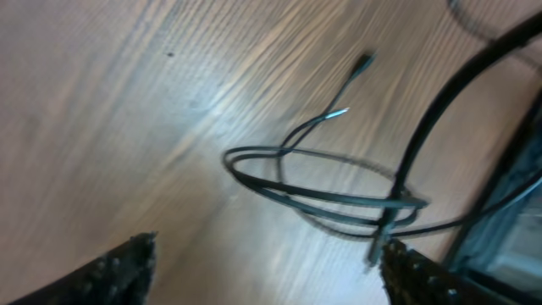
Ranking the point at x=437, y=32 and the point at x=186, y=80 by distance from the camera, which comes out farther? Answer: The point at x=437, y=32.
How far from the point at x=437, y=32 is the point at x=186, y=80? Answer in centimetres. Round it. Say it as you would aloud. Answer: Thirty-four centimetres.
How far is the point at x=260, y=214 to the point at x=52, y=93? Answer in centimetres. Round it. Say it as you would aloud. Answer: Twenty-four centimetres.
the depth at the point at x=260, y=214? Answer in centimetres. Round it. Say it as you would aloud. Answer: Thirty-two centimetres.
